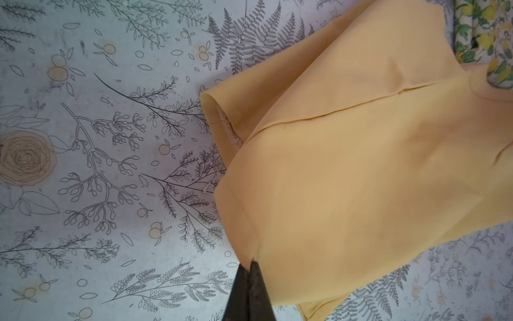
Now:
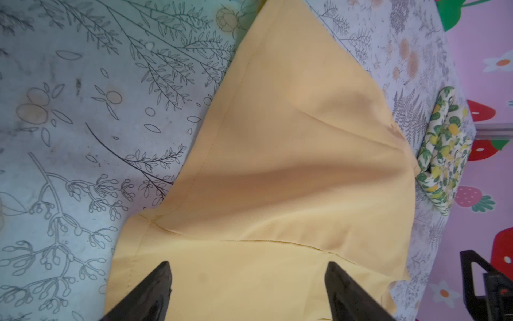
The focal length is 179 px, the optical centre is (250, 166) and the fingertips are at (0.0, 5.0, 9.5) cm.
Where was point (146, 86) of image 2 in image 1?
[131, 34]
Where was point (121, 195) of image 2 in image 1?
[135, 128]
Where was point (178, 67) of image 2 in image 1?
[151, 12]
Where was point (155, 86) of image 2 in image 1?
[138, 32]
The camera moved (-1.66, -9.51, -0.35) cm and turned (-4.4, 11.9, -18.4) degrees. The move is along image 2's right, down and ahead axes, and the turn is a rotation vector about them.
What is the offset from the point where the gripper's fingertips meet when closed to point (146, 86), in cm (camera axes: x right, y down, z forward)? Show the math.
In image 1: (131, 34)
Lens distortion: small
With the camera's turn undone = (131, 34) rotated by (4.4, -11.9, 18.4) degrees = (123, -59)
Shift in y = -59 − 86 = -145 px
Pixels from centre = -59 − 166 = -225 px
Depth = (focal length × move down − pixels from centre × move ahead) ÷ shift = (179 × (-9.51) − (-225) × (-0.35)) ÷ (-145) = (-1702.29 − 78.75) ÷ (-145) = -1781.04 ÷ (-145) = 12.3 cm
Right of the camera ≈ -7.1 cm
Down from the camera ≈ -5.1 cm
From the fingertips = (right, down, depth) − fingertips = (-7.1, -5.1, 12.3) − (0.0, 5.0, 9.5) = (-7.1, -10.1, 2.8) cm
Would the fingertips close on that exact spot? no
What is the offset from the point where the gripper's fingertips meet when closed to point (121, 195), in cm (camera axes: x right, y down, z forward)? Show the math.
In image 1: (135, 128)
Lens distortion: small
With the camera's turn undone = (135, 128) rotated by (4.4, -11.9, 18.4) degrees = (95, 57)
Shift in y = 57 − 195 = -138 px
Pixels from centre = 57 − 166 = -109 px
Depth = (focal length × move down − pixels from centre × move ahead) ÷ shift = (179 × (-9.51) − (-109) × (-0.35)) ÷ (-138) = (-1702.29 − 38.15) ÷ (-138) = -1740.44 ÷ (-138) = 12.6 cm
Right of the camera ≈ -9.0 cm
Down from the camera ≈ 1.9 cm
From the fingertips = (right, down, depth) − fingertips = (-9.0, 1.9, 12.6) − (0.0, 5.0, 9.5) = (-9.0, -3.1, 3.1) cm
Would the fingertips close on that exact spot? no
